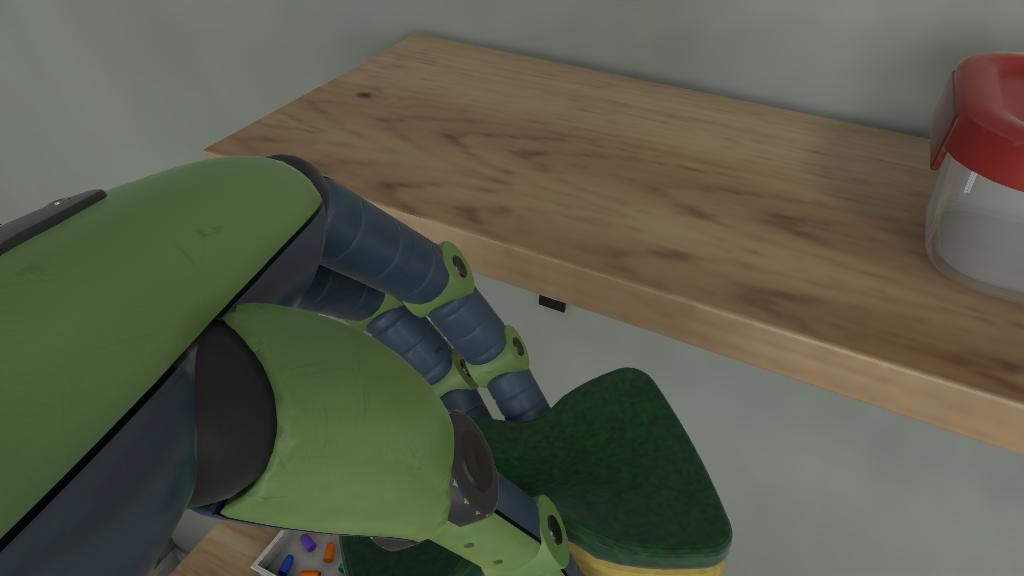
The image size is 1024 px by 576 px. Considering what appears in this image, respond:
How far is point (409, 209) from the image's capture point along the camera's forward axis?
0.295m

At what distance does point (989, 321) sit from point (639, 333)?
0.306m

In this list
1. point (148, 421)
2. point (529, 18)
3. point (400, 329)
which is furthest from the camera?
point (529, 18)

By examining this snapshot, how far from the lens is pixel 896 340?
23.8 cm

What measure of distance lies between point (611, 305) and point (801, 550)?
1.520ft

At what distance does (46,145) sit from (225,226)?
88.6cm

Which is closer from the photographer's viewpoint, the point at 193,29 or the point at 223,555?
the point at 193,29

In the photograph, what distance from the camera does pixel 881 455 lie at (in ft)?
1.654

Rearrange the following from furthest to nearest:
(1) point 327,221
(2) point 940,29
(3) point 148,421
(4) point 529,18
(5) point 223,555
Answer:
1. (5) point 223,555
2. (4) point 529,18
3. (2) point 940,29
4. (1) point 327,221
5. (3) point 148,421

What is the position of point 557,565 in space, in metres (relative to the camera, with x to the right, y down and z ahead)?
(0.010, 0.062, 0.149)

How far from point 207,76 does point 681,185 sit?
474 mm

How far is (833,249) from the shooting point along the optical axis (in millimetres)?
280

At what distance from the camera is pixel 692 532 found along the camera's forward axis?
6.39 inches

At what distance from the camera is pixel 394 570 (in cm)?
15.6

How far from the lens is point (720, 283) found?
0.855ft

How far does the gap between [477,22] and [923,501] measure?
0.486m

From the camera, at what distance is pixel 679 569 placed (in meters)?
0.163

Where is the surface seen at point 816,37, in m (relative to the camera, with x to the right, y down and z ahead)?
(0.166, -0.137, 0.364)

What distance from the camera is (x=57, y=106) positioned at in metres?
0.734

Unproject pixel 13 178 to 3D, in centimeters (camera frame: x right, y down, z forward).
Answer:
(-65.7, -14.4, 87.7)

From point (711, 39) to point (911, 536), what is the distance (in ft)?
1.405

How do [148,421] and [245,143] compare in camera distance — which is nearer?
[148,421]

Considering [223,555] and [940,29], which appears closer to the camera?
[940,29]
